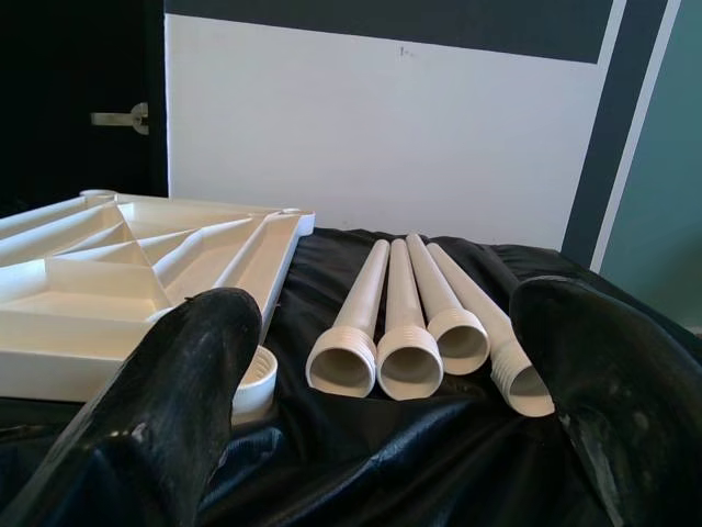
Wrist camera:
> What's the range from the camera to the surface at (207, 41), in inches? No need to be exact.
About 31 inches
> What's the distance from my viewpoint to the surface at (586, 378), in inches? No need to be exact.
About 3 inches
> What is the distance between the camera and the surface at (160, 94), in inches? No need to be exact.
About 32 inches
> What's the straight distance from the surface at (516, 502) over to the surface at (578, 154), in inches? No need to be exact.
About 30 inches
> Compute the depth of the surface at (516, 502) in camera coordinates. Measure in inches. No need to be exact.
About 9 inches
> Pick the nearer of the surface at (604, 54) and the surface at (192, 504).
The surface at (192, 504)
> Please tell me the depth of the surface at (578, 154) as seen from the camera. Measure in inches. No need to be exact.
About 32 inches
